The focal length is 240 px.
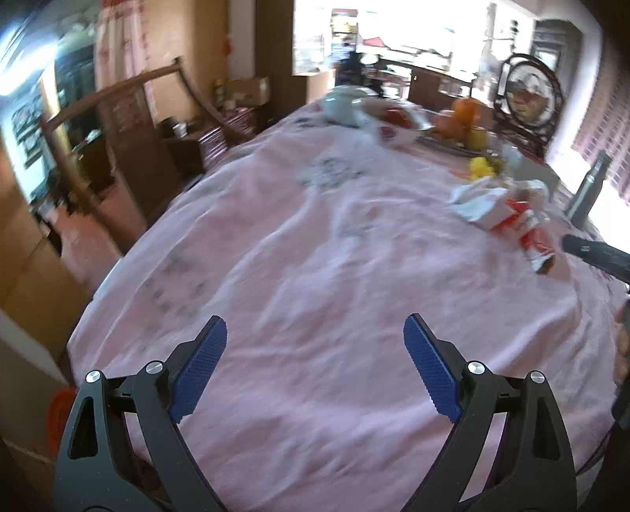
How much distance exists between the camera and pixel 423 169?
1.199ft

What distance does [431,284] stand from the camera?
0.677 feet

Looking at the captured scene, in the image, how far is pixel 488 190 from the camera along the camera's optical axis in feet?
0.850

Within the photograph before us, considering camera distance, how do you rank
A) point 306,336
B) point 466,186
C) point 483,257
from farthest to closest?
point 466,186 → point 483,257 → point 306,336

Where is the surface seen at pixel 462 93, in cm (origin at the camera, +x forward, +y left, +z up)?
(91.8, -78.9, 85.3)

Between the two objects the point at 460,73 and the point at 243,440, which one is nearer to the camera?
the point at 243,440

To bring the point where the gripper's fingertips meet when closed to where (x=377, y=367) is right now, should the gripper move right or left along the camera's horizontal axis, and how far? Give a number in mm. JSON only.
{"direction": "right", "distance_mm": 44}

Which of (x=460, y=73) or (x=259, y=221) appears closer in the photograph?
(x=259, y=221)

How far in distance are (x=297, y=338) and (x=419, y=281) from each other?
0.398 feet

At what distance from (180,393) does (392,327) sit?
158mm

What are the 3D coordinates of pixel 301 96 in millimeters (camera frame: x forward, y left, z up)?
(1988, 139, 1493)

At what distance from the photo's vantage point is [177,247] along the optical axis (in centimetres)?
19.4

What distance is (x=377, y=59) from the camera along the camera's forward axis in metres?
0.958

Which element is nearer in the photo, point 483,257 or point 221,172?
point 483,257

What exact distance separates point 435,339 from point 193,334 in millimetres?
157

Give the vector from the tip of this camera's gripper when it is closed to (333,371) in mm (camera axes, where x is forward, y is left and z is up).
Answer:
(22, -13, -47)

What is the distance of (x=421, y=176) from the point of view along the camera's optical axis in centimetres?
34.7

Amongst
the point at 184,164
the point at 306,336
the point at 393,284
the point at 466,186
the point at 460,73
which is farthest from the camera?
the point at 460,73

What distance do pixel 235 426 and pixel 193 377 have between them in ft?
0.241

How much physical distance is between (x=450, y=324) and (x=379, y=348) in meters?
0.070

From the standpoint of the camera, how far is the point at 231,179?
0.885 feet

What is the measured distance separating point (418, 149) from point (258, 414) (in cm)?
49.9

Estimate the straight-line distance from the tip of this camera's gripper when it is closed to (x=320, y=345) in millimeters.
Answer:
47

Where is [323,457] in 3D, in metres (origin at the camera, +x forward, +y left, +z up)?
(0.105, -0.004, -0.122)

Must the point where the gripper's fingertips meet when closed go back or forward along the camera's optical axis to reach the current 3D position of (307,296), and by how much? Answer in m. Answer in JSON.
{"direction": "forward", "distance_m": 0.061}

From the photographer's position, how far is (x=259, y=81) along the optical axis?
5.673ft

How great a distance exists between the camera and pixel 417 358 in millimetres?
94
